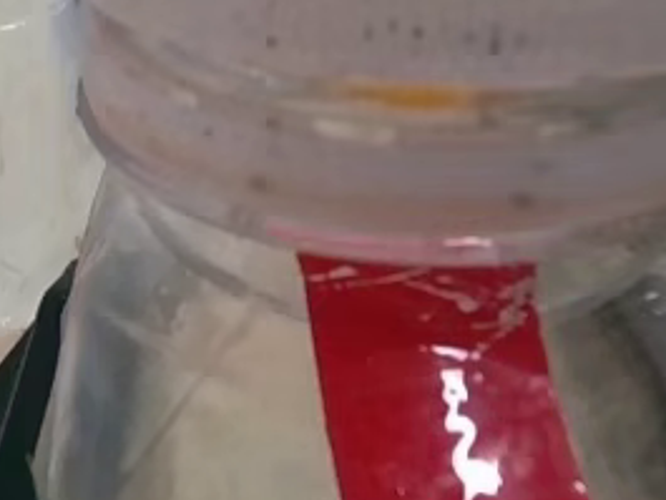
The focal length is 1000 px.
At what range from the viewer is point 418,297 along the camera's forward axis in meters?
0.059

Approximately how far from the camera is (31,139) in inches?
9.29

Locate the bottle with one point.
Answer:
(441, 400)

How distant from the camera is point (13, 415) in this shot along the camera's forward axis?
70 millimetres

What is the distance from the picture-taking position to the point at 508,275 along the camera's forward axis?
60mm

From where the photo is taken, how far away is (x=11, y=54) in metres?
0.224
